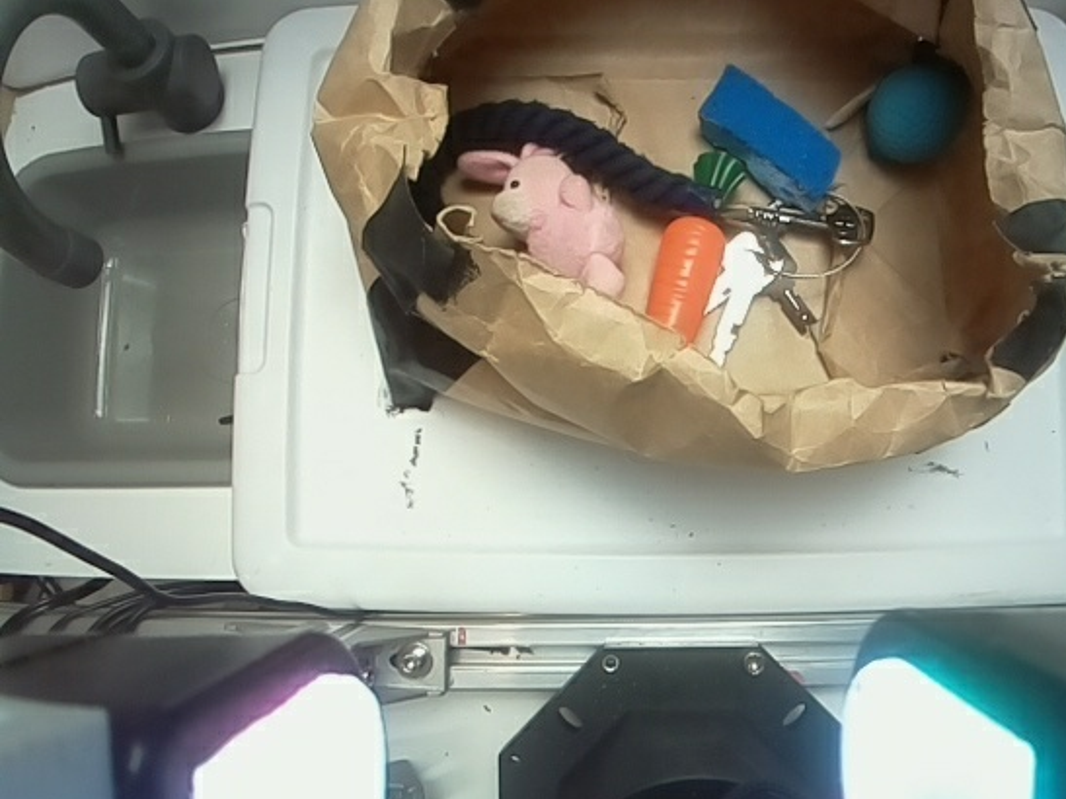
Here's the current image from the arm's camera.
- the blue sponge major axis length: 0.068 meters
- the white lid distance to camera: 0.284 meters
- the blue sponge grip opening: 0.034 meters
